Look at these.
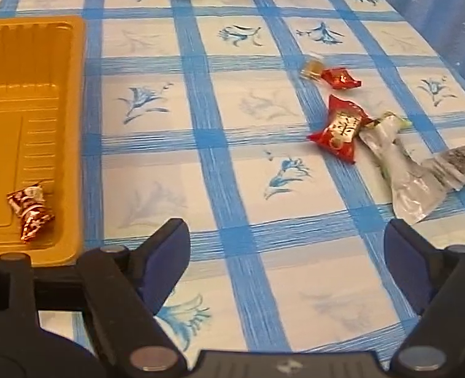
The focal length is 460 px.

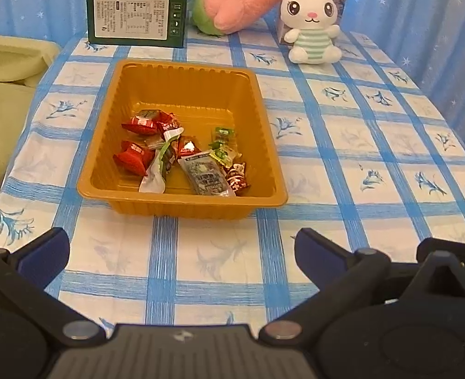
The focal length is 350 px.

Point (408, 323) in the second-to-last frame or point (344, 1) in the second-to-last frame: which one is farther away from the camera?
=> Farther: point (344, 1) in the second-to-last frame
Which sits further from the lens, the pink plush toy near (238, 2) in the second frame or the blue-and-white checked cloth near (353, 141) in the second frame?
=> The pink plush toy is more distant.
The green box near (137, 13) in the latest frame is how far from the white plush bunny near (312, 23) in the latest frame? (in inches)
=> roughly 14.0 in
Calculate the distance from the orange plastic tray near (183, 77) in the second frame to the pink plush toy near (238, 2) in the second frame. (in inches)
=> I get 11.4 in.
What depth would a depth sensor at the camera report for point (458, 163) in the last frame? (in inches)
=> About 22.2 in.
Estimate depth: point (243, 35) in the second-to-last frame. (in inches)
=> It's 21.1 in away.
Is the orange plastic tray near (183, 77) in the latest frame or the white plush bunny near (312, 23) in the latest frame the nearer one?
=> The orange plastic tray is closer.
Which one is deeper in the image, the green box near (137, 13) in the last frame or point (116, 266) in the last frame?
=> The more distant is the green box near (137, 13) in the last frame.
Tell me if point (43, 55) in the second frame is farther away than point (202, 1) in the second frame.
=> yes
